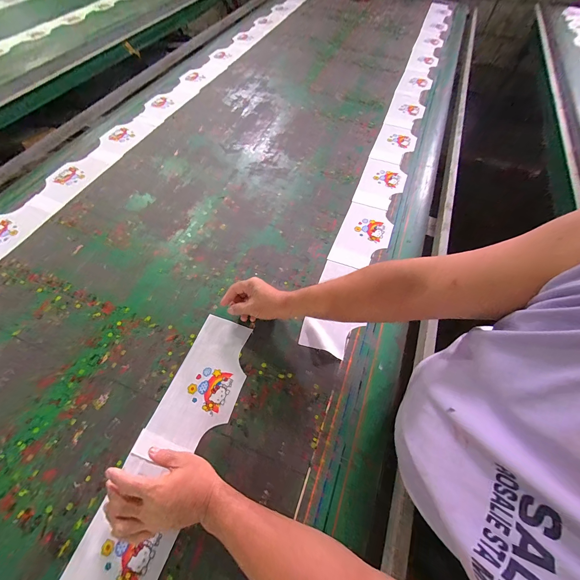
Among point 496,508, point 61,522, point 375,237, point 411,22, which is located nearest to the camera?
point 496,508

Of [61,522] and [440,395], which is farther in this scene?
[61,522]

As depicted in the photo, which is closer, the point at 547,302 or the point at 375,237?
the point at 547,302

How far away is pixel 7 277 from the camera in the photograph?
64.8 cm

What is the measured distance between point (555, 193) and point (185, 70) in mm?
1538

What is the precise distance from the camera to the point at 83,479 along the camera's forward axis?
0.459 meters

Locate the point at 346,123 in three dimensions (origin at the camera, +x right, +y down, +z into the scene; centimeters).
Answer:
(21.0, -62.0, 101.7)

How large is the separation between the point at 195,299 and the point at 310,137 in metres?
0.731

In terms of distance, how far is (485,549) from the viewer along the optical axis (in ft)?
0.764

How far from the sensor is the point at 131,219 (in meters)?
0.750

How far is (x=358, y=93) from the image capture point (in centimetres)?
116.9

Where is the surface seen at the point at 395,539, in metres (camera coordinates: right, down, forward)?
(0.163, 0.384, 0.420)

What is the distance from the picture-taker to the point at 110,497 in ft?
1.322

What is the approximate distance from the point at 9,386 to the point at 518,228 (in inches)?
60.84

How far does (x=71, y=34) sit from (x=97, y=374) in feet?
5.729

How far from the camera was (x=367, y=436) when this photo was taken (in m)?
0.507

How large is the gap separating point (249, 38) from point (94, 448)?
1826 mm

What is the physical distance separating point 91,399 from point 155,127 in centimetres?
92.5

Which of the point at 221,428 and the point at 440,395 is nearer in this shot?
the point at 440,395

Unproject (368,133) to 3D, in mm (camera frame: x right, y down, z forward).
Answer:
(286, -573, 997)

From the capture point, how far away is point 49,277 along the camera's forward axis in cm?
65.2

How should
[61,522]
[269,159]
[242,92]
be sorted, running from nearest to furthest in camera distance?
[61,522]
[269,159]
[242,92]

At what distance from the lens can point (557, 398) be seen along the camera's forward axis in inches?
8.74
